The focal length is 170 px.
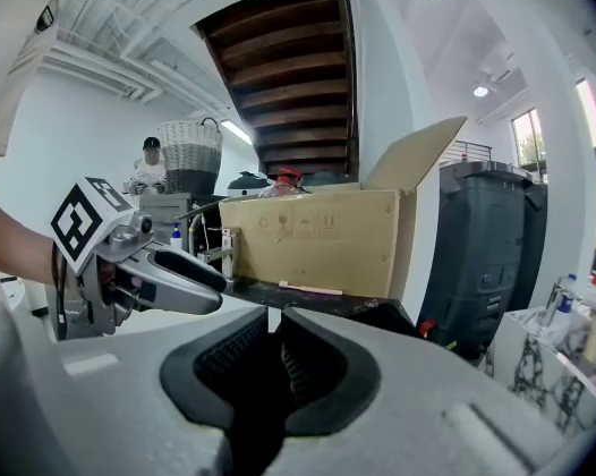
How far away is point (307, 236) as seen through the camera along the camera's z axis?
44.6 centimetres

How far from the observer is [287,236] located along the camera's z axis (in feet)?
1.515

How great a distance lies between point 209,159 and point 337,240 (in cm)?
84.6

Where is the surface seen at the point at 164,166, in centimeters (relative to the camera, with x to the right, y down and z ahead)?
(-73.9, -39.9, 73.6)

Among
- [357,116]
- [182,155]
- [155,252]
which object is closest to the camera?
[155,252]

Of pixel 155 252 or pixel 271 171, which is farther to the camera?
pixel 271 171

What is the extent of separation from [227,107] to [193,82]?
29.09 inches

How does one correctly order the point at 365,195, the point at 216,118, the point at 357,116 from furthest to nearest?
1. the point at 216,118
2. the point at 357,116
3. the point at 365,195

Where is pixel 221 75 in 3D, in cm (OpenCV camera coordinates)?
(-71.1, -161.7, 116.2)

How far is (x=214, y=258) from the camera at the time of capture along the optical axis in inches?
15.93

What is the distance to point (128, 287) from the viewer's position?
0.345 feet

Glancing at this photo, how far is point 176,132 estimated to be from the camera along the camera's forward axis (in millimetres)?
671

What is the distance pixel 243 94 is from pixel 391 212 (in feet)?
6.735

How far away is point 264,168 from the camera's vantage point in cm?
243.1

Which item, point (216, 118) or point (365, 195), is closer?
point (365, 195)

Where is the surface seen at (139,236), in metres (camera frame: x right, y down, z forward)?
(-0.171, 0.001, 0.141)

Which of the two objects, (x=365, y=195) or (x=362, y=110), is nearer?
(x=365, y=195)

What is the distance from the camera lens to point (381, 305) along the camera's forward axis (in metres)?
0.392

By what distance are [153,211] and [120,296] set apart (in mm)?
954

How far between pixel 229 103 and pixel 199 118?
663 mm

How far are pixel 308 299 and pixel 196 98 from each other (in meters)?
2.706

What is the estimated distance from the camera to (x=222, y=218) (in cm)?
51.5

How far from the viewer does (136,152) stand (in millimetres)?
1462
